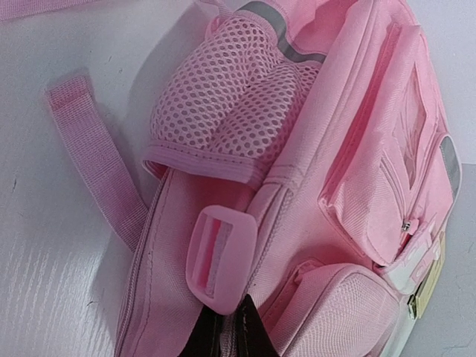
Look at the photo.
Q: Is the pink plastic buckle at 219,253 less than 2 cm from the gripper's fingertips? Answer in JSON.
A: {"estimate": false}
